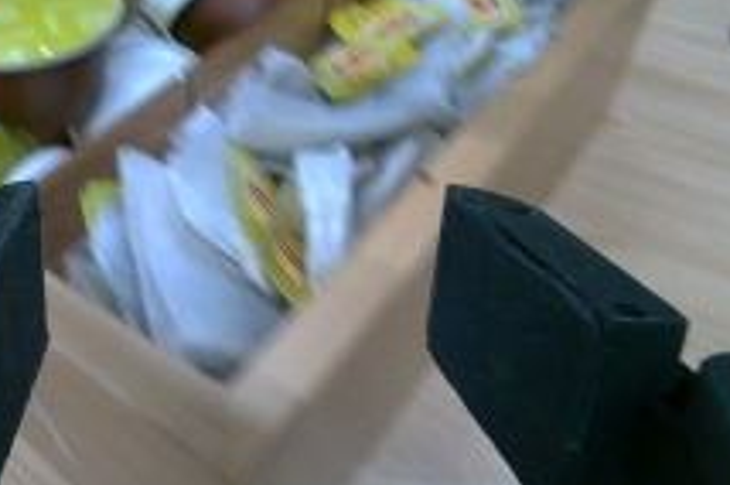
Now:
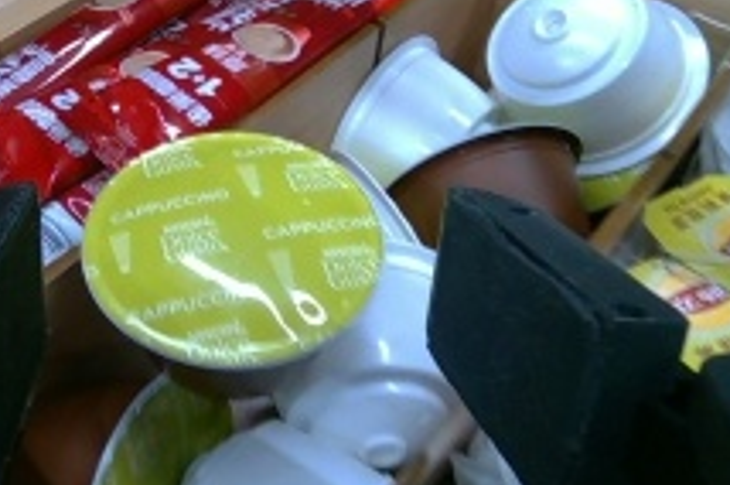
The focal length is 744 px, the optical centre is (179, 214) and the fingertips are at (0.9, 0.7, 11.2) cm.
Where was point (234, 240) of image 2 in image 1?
[23, 13]
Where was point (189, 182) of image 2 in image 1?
out of view
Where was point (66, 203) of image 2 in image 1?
out of view
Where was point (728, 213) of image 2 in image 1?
[384, 13]
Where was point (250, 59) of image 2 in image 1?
out of view
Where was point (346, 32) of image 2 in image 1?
out of view
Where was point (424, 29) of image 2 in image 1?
out of view
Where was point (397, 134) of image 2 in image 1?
out of view
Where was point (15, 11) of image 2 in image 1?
out of view
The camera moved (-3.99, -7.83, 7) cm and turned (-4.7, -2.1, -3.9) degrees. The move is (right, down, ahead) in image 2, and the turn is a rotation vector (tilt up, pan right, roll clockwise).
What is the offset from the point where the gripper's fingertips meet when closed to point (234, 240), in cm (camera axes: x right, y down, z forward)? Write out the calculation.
Same point in image 1: (23, 13)
Lens distortion: small
With the camera's turn undone = (23, 13) rotated by (4.7, 2.1, 3.9) degrees = (64, -62)
Parallax in y = -62 − 240 = -302 px
Pixels from centre = -62 − 214 = -276 px
Depth = (focal length × move down − pixels from centre × move ahead) / parallax = (744 × (-7.83) − (-276) × 7) / (-302) = (-5825.52 − (-1932)) / (-302) = -3893.52 / (-302) = 12.9 cm
Right of the camera = (x − centre x) × depth / focal length = (234 − 179) × 12.9 / 744 = 1.0 cm
Down from the camera = (y − centre y) × depth / focal length = (240 − 214) × 12.9 / 744 = 0.5 cm
Offset = (right, down, depth) − fingertips = (1.0, 0.5, 12.9) − (0.9, 0.7, 11.2) = (0.1, -0.2, 1.7) cm
Would closing now pinch that exact spot? no
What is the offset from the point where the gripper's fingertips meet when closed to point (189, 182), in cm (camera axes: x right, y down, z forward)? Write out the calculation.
Same point in image 1: out of view, so can't triangulate
Estimated depth ≈ 13.8 cm
Right of the camera = (x − centre x) × depth / focal length = (189 − 179) × 13.8 / 744 = 0.2 cm
Down from the camera = (y − centre y) × depth / focal length = (182 − 214) × 13.8 / 744 = -0.6 cm
Offset = (right, down, depth) − fingertips = (0.2, -0.6, 13.8) − (0.9, 0.7, 11.2) = (-0.7, -1.3, 2.6) cm
Would closing now pinch that exact spot? no
